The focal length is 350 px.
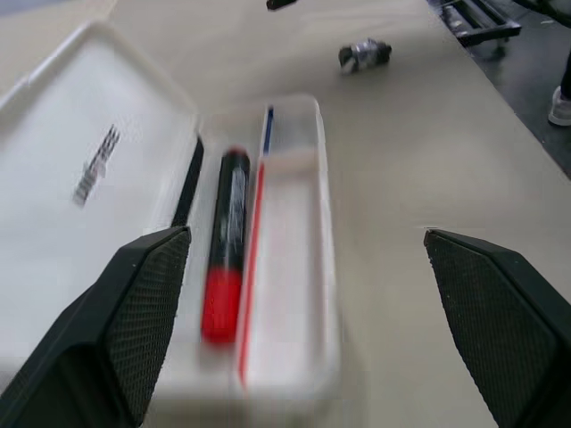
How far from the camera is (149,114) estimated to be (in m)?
0.228

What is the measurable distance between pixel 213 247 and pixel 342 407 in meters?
0.096

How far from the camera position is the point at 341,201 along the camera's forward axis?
0.688 ft

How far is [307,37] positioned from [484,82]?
0.580 ft

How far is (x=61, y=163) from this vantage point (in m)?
0.164

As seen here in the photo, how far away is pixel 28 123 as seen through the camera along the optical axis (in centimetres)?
15.8

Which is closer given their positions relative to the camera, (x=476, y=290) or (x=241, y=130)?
(x=476, y=290)

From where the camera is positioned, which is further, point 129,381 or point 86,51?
point 86,51

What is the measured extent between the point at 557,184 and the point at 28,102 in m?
0.268

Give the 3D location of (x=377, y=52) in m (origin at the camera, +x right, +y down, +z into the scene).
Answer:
(0.077, -0.137, 0.292)

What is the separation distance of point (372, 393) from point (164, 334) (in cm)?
9.2

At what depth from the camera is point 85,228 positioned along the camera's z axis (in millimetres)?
161

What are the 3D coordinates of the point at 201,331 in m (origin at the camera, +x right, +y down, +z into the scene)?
(-0.039, 0.054, 0.164)

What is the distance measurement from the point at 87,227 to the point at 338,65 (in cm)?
24.4

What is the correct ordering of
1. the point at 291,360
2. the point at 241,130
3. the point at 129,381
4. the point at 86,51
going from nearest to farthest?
the point at 129,381
the point at 291,360
the point at 86,51
the point at 241,130

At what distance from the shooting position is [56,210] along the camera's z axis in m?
0.152

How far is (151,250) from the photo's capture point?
0.078 metres

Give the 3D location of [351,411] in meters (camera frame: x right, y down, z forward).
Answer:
(0.025, 0.076, 0.135)

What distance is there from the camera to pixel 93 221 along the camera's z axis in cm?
16.6

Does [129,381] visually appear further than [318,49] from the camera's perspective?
No

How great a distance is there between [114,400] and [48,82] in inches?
6.74

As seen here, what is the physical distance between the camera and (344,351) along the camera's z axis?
152 millimetres

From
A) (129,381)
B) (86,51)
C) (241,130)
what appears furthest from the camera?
(241,130)
